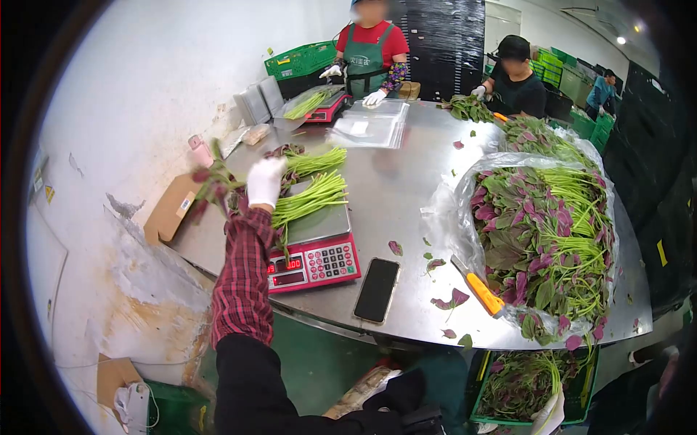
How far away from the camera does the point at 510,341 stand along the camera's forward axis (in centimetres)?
41.6

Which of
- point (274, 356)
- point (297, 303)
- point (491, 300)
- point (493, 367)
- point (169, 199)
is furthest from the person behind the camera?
point (169, 199)

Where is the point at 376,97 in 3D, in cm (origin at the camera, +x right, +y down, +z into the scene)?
(4.9, -81.7, 120.9)

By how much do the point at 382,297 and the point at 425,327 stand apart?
4.98 inches

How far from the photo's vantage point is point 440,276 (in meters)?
0.547

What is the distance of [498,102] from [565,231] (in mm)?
1133

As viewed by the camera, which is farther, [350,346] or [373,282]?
[350,346]

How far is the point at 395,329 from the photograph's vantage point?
1.579 feet

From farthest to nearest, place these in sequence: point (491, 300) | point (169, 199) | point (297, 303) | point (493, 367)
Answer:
point (169, 199) → point (493, 367) → point (297, 303) → point (491, 300)

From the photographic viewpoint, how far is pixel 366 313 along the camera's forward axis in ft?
1.646

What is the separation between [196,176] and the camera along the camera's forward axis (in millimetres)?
412

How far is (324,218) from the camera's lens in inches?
22.19

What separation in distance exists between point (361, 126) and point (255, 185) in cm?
76.3

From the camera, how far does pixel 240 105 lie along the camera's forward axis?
110.4 cm

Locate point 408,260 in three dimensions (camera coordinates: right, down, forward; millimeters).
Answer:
(108, 85, 583)

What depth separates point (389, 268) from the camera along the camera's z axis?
57.3 centimetres

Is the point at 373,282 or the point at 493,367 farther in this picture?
the point at 493,367

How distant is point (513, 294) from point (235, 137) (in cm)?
163.3

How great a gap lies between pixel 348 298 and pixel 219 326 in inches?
13.20

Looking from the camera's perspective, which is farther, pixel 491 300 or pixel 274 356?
pixel 491 300

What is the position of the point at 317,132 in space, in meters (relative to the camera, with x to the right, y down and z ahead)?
(-0.285, -0.540, 1.146)

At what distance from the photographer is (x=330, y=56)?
1.485 metres

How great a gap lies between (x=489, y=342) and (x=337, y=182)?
57.8 centimetres
